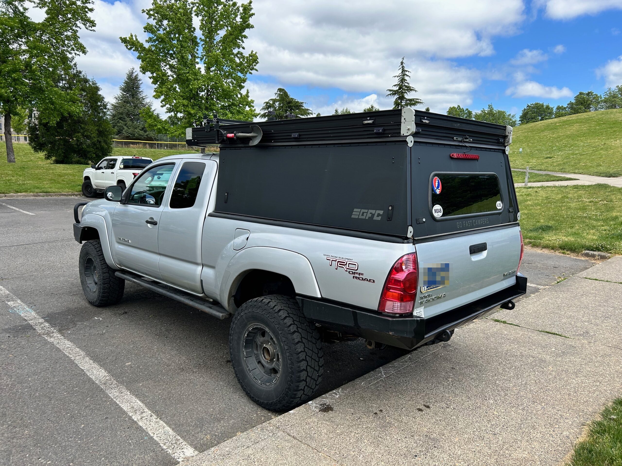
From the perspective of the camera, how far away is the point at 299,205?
11.3ft

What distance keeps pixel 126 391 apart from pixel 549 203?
15817 mm

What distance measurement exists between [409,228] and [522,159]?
143 ft

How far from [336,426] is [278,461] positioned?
1.68ft

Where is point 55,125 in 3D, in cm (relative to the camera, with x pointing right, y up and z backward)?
(-1623, 685, -2891)

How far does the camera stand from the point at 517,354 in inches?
169

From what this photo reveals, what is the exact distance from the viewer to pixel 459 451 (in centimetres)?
276

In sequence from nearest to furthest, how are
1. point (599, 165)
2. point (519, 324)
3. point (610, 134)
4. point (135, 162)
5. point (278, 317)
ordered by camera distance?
point (278, 317) < point (519, 324) < point (135, 162) < point (599, 165) < point (610, 134)

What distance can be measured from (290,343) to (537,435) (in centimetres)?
171

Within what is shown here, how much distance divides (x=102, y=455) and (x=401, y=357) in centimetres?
252

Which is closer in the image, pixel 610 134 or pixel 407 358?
pixel 407 358

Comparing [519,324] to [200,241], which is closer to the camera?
[200,241]

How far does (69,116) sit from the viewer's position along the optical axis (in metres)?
30.3

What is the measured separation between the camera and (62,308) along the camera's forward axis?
5.61 metres

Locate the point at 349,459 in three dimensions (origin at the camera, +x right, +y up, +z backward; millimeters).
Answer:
(225, -1325, -2658)

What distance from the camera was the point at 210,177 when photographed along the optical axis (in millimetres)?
4215

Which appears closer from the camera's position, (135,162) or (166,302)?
(166,302)

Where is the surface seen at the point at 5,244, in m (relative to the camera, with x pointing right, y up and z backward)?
(-6.16, -0.24, -9.16)

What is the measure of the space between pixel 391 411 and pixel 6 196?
64.3ft

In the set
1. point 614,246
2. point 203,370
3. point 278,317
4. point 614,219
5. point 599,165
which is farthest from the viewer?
point 599,165

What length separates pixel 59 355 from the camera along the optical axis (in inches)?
167

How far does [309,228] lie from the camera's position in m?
3.28

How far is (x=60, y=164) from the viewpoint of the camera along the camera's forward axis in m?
29.1
